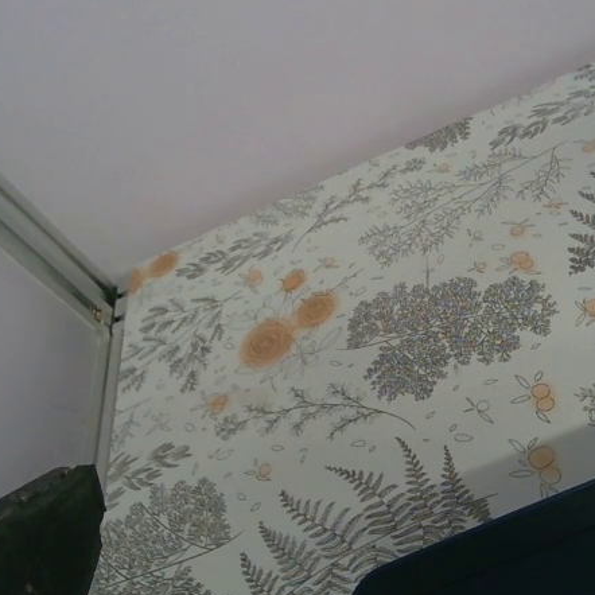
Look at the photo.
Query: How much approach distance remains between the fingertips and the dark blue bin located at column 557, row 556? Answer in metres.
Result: 0.109
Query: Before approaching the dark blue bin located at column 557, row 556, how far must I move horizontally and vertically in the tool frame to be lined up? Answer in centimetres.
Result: right by 8.3, then down by 14.2
